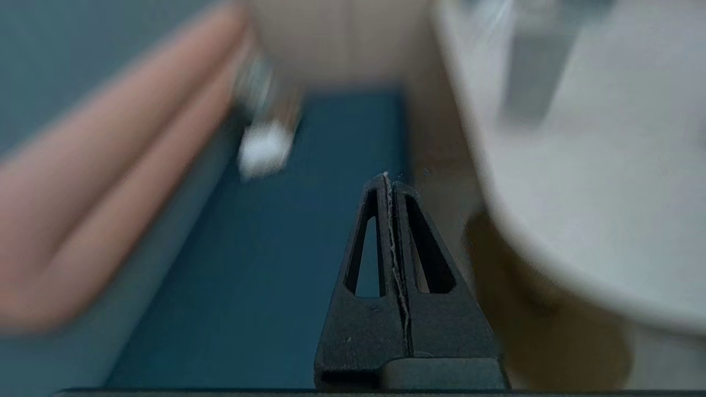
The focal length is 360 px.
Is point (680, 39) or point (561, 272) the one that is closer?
point (561, 272)

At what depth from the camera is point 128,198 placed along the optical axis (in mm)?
625

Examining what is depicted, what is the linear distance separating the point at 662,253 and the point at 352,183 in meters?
0.678

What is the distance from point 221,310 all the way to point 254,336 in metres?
0.097

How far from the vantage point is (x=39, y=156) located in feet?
1.643

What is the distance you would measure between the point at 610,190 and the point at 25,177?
723 mm

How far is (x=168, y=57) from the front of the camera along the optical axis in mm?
789

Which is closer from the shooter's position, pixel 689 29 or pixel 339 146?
pixel 689 29

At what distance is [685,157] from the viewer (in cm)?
40.5

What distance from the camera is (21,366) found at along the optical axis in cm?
48.6

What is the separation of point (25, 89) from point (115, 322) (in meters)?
0.397

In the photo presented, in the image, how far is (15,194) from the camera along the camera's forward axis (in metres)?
0.461

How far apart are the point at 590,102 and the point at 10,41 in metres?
0.837

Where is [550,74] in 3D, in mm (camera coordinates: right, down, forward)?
(247, -164, 452)

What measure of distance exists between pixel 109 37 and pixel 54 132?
248 millimetres

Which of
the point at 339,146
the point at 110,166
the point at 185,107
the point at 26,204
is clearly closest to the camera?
the point at 26,204

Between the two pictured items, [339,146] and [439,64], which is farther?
[439,64]

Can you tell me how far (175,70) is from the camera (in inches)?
30.97

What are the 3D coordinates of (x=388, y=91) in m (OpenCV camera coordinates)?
(0.122, -0.415, 1.323)

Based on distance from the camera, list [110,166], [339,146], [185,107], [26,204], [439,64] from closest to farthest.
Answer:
[26,204] < [110,166] < [185,107] < [339,146] < [439,64]

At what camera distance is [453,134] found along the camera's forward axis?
1.592m

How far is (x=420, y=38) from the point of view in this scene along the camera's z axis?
1.311m

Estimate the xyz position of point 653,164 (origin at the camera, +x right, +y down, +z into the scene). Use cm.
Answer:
(33.6, -4.4, 40.1)
